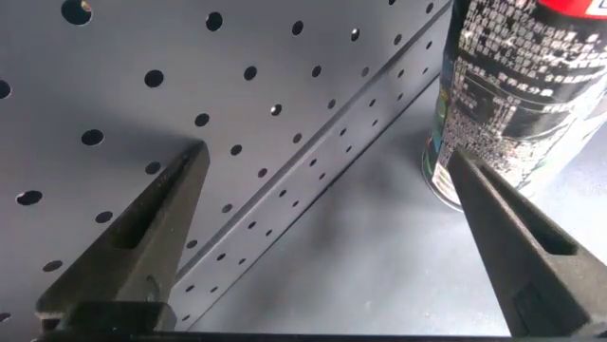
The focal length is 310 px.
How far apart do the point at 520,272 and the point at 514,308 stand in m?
0.011

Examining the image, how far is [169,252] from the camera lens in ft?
0.299

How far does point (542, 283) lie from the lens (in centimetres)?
7.3

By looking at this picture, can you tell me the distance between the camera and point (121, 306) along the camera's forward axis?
0.211ft

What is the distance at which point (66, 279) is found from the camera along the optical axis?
2.72 inches

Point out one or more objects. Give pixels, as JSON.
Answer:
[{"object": "pegboard wall", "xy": [142, 113]}]

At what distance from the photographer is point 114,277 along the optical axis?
70mm

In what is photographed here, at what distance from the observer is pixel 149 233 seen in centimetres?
8.3

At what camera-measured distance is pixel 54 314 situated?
6.3 centimetres

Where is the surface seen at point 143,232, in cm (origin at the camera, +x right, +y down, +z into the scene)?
(-4.3, 1.6, 8.6)

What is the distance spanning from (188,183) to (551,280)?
104 mm

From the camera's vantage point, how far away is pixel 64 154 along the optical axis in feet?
0.305

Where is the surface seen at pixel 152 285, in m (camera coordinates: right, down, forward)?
(-0.039, 0.029, 0.082)
